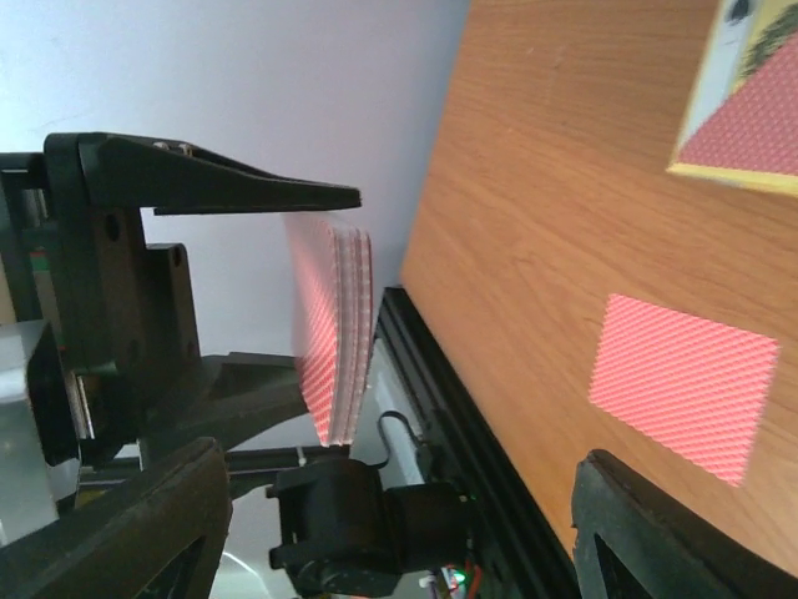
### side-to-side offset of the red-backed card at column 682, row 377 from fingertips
right 5.0 in

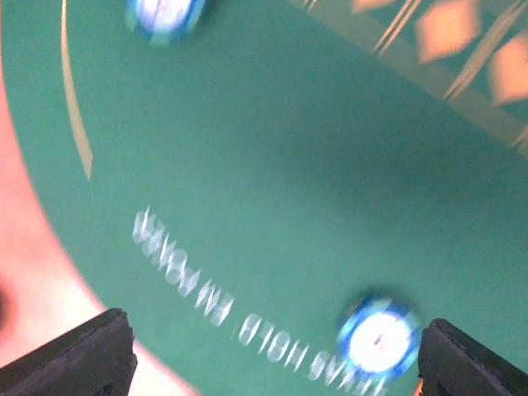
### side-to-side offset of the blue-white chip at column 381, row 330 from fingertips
right 2.0 in

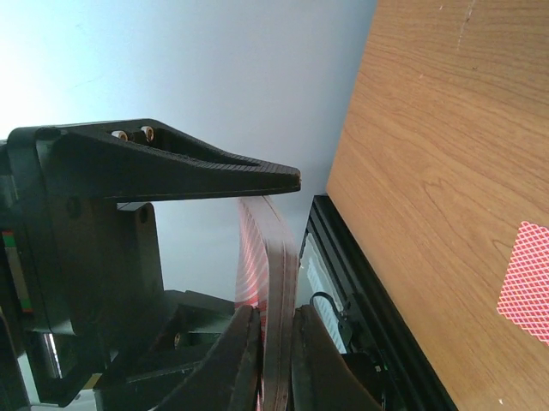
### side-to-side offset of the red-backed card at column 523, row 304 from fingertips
right 5.8 in

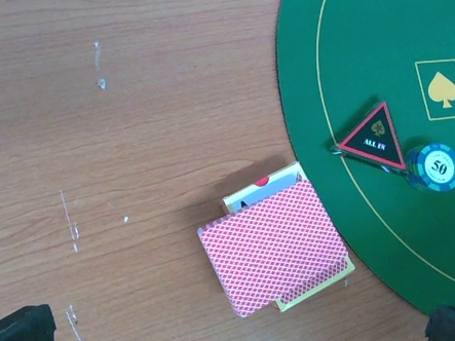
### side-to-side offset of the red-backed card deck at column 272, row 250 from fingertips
right 0.9 in

